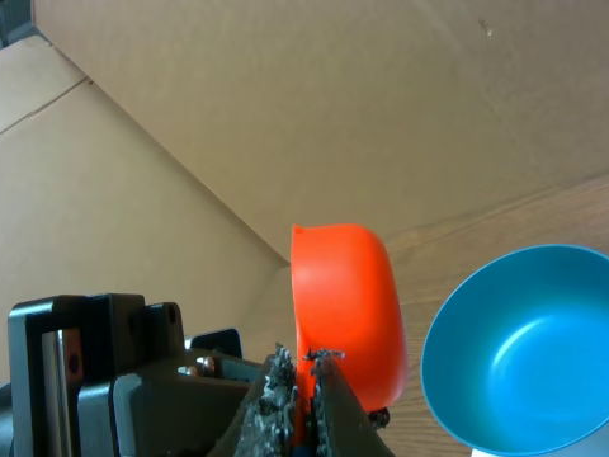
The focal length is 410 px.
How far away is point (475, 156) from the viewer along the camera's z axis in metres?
0.54

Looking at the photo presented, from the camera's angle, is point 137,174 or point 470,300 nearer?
point 470,300

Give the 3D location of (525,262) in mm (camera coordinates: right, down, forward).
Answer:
(187, 28, 343)

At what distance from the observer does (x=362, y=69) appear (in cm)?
52.6

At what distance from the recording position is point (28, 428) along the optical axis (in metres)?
0.11

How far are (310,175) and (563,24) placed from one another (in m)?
0.44

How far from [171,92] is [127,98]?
0.15 meters

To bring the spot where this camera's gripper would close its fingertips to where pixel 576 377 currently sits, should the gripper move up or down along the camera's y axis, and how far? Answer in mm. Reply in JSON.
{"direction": "down", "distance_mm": 79}

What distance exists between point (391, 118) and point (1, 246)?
0.80m

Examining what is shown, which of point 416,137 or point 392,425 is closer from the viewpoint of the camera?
point 392,425

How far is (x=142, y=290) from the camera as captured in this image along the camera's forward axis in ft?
3.05

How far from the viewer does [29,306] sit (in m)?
0.12

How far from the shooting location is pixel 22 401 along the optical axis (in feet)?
0.36

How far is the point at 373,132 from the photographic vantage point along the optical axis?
596 millimetres

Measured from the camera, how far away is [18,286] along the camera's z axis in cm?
82.8

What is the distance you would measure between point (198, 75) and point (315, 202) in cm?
30.5

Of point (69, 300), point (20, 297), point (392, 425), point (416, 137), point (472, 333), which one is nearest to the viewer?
point (69, 300)

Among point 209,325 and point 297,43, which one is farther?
point 209,325

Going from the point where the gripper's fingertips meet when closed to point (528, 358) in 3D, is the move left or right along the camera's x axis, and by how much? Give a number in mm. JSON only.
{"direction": "right", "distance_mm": 189}

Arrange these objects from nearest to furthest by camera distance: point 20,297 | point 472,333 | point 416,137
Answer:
point 472,333 → point 416,137 → point 20,297

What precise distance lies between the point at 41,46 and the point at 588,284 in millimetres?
1159

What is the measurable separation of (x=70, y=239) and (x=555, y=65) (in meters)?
0.91

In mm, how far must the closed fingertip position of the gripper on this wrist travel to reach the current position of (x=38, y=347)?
78

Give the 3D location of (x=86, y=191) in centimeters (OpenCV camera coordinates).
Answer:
(-48.6, -8.4, 92.6)

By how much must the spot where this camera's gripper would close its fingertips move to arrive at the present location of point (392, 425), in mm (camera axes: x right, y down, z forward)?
(98, 189, 368)

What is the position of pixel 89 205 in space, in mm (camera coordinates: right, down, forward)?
(-477, -52, 920)

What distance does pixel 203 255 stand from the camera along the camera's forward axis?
3.329 feet
